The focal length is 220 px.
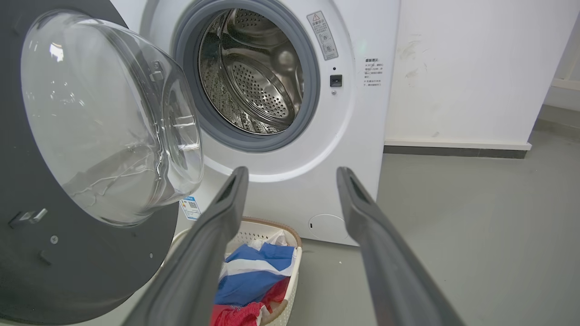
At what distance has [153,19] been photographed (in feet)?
1.505

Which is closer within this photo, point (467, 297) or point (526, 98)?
point (467, 297)

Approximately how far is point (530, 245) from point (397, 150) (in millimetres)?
574

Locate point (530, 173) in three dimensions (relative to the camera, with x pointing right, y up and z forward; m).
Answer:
(0.956, -0.052, 0.838)

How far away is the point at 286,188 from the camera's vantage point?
574 mm

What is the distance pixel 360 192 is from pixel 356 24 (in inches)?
14.05

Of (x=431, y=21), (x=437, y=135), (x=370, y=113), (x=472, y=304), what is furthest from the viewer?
(x=437, y=135)

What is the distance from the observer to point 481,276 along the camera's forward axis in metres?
0.537

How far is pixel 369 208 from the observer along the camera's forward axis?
8.3 centimetres

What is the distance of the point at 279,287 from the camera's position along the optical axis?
0.507 meters

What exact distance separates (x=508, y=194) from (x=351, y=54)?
2.704ft

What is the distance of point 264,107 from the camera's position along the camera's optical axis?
0.893 metres

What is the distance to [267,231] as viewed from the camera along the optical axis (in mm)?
579

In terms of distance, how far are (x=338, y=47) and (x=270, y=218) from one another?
18.65 inches

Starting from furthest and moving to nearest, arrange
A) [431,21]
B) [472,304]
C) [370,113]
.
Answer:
[431,21] > [472,304] > [370,113]

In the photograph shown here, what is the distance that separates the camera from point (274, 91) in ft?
2.797

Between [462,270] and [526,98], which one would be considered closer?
[462,270]

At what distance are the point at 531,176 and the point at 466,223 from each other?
16.94 inches

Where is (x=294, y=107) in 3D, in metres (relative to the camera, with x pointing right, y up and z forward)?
(0.021, 0.203, 0.866)

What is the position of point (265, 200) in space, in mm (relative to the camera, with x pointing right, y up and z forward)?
(-64, -112, 618)

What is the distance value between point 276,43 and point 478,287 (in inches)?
35.68

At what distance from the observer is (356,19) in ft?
1.147

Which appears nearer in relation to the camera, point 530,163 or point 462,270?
point 462,270
